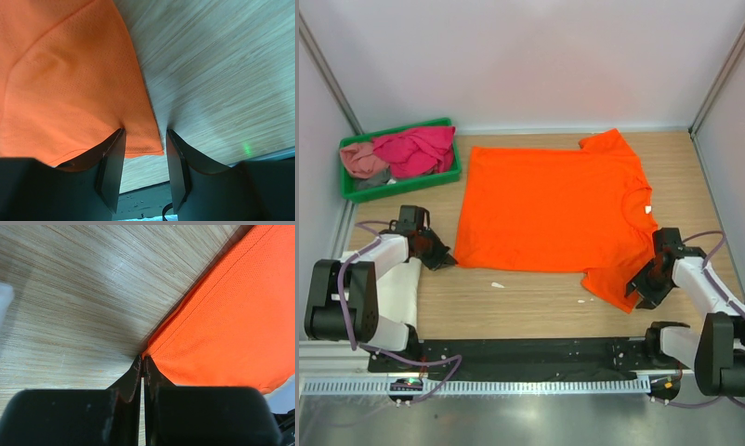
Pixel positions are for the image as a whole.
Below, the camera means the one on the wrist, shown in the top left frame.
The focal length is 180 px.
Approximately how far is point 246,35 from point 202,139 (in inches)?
3.55

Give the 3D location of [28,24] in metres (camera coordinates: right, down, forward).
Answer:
(-0.061, -0.044, 0.091)

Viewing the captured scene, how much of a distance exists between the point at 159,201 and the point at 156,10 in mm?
273

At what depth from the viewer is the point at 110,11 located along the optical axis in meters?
0.083

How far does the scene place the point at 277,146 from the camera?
0.477 feet

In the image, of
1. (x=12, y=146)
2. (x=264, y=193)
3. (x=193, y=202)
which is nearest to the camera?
(x=264, y=193)

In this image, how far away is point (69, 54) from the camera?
101 mm

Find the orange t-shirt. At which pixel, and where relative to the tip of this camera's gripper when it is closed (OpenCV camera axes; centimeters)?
(69, 82), offset (-4.8, -3.6, -3.3)

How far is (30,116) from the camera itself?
0.146 metres

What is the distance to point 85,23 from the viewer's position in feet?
0.286

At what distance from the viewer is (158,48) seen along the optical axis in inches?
3.76

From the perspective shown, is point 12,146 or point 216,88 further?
point 12,146

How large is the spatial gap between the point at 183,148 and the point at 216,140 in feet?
0.211

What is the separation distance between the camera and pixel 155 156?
0.184 metres

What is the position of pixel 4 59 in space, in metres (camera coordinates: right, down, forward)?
(-0.088, -0.031, 0.109)

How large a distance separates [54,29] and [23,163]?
0.263ft

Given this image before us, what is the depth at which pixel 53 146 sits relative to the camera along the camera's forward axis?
7.21 inches

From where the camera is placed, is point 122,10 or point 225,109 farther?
point 225,109
